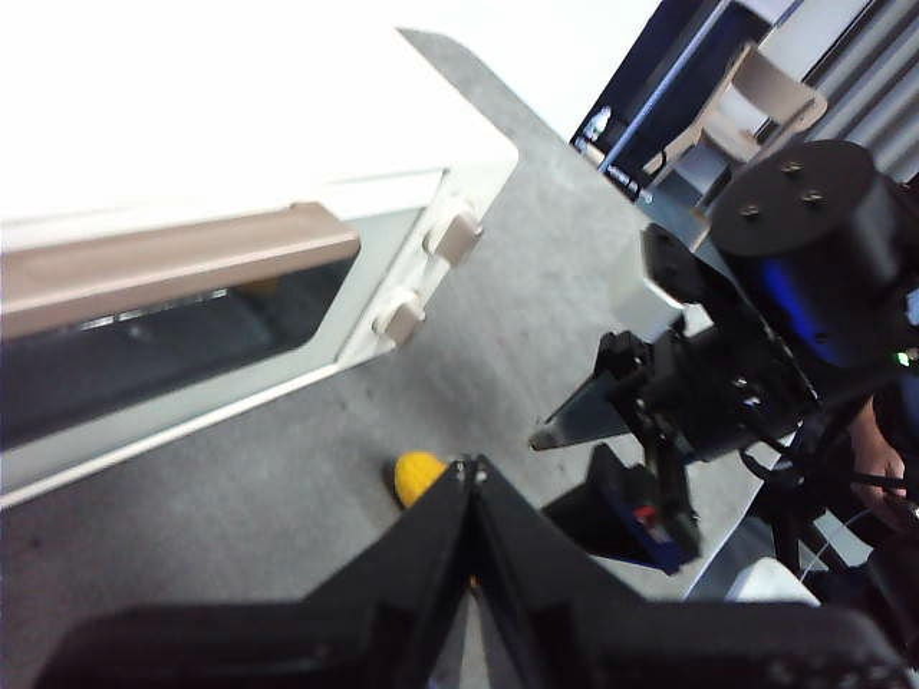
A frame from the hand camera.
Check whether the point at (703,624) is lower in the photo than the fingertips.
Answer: yes
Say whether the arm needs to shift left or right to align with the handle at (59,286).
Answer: left
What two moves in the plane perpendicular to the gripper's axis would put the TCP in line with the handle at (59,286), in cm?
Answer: left 11.6 centimeters, then up 2.2 centimeters
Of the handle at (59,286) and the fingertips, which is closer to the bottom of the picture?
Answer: the fingertips
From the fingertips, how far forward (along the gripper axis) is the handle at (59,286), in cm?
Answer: 7.2 centimeters
